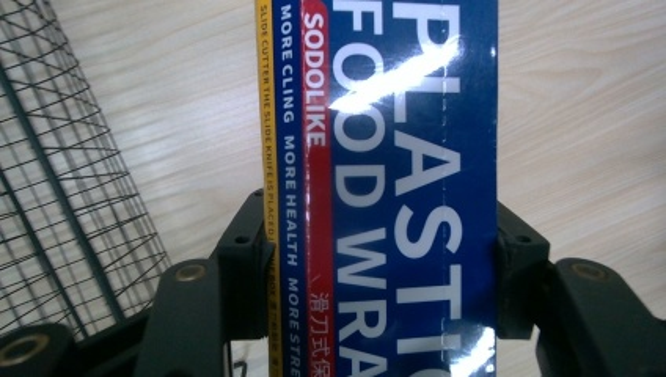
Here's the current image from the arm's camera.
* **pixel x=186, y=71 ↔ pixel x=358, y=93 distance (centimetres):** 21.1
* **pixel x=358, y=93 camera depth (centimetres):** 6.9
* **sensor-to-pixel x=603, y=80 distance (centimetres):** 28.6
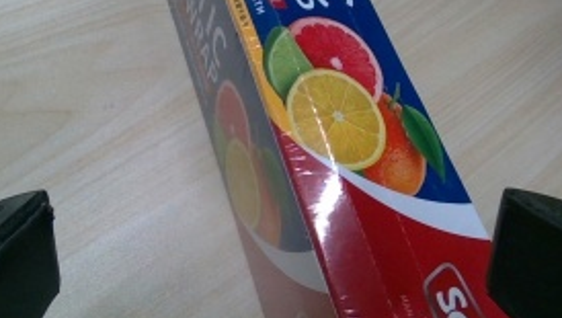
* **pixel x=202, y=136 ↔ pixel x=558, y=284 distance (centimetres):** 12.7
* **pixel x=372, y=35 camera depth (centimetres):** 14.4
* **sensor-to-pixel x=558, y=284 distance (centimetres):** 7.8
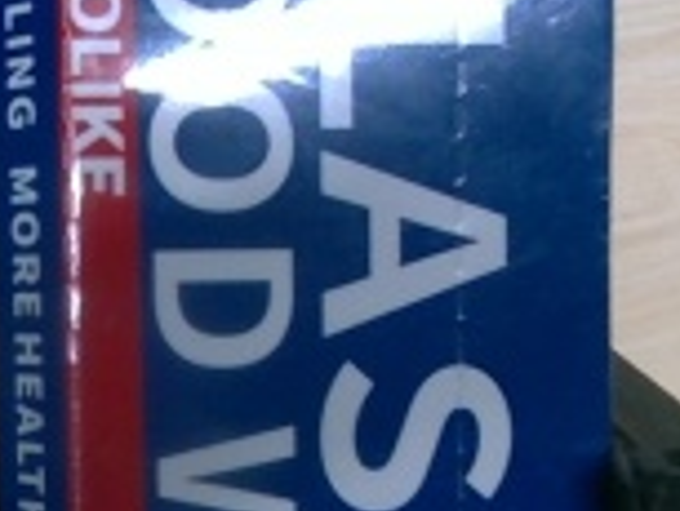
* **pixel x=162, y=215 ↔ pixel x=388, y=339 distance (centimetres):** 2.0
* **pixel x=557, y=344 camera depth (centimetres):** 7.9
* **sensor-to-pixel x=162, y=215 distance (centimetres):** 6.9
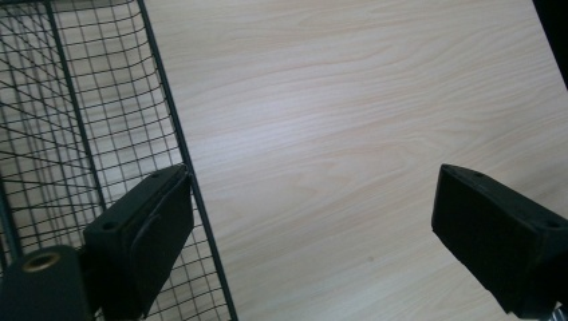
* **pixel x=264, y=149 ↔ pixel x=22, y=117 distance (centimetres):** 21.1
* **pixel x=54, y=147 camera depth (centimetres):** 24.9
* **sensor-to-pixel x=434, y=91 distance (centimetres):** 36.4
